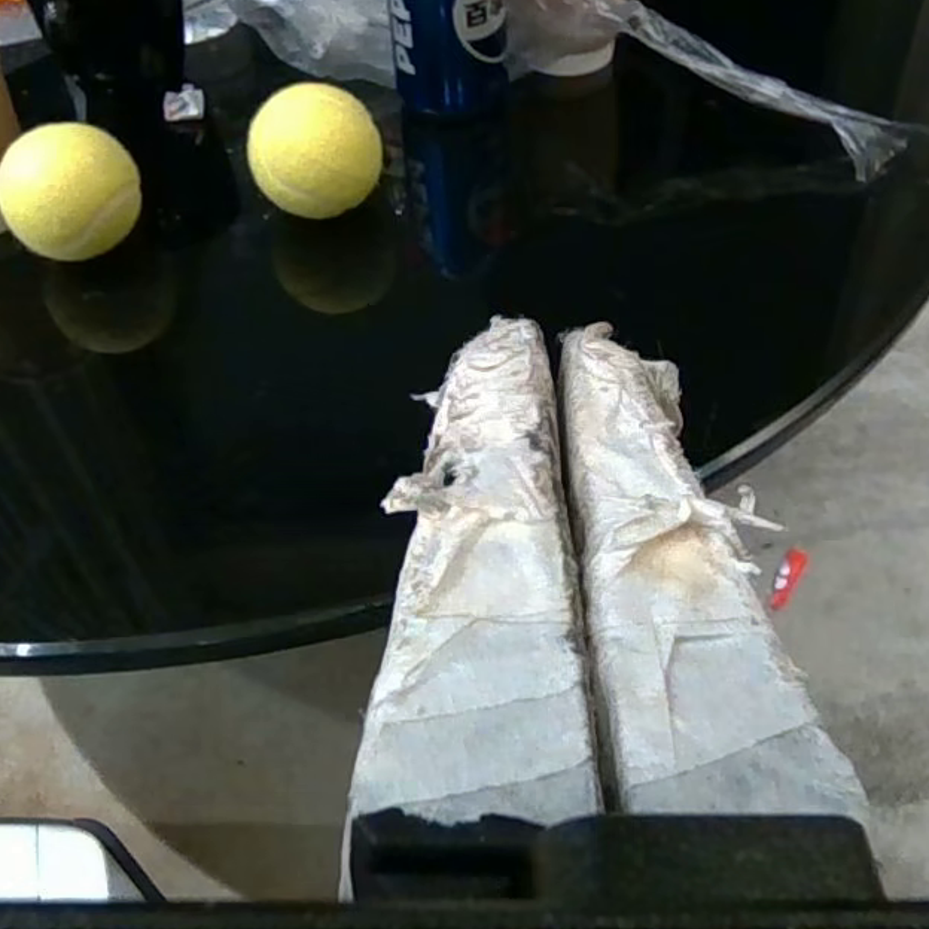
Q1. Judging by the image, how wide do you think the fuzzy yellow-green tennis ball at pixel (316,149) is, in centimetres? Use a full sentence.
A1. To fit around the fuzzy yellow-green tennis ball at pixel (316,149), the fingers should spread 6.5 cm.

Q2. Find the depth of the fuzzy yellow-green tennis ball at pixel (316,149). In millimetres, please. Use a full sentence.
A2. The fuzzy yellow-green tennis ball at pixel (316,149) is at a depth of 456 mm.

